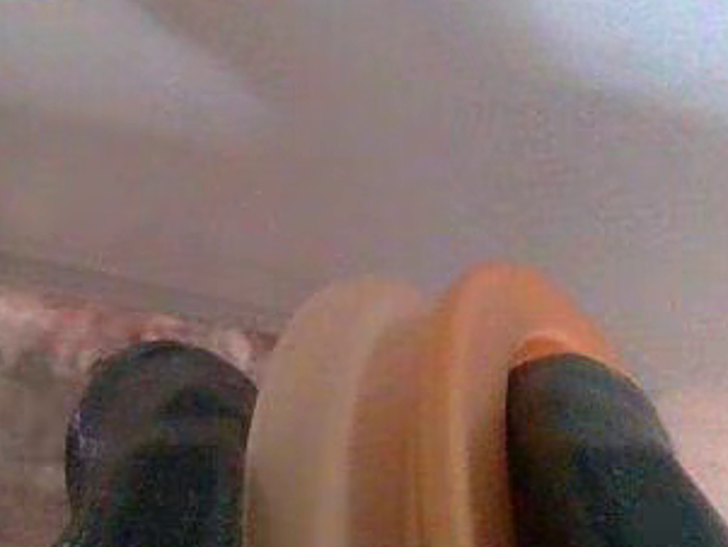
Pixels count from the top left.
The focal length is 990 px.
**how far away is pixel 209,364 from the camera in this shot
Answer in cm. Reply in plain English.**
From where the picture was taken, pixel 209,364 is about 8.3 cm away.

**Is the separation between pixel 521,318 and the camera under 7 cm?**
no

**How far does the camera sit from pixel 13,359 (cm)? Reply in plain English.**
The distance from the camera to pixel 13,359 is 64.0 cm.

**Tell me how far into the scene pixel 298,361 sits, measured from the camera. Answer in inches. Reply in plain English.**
In camera coordinates, pixel 298,361 has a depth of 3.3 in.

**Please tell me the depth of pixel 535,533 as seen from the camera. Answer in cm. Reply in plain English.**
Pixel 535,533 has a depth from the camera of 6.6 cm.

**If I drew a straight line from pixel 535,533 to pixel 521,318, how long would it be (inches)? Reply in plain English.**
The direct distance between pixel 535,533 and pixel 521,318 works out to 1.2 in.

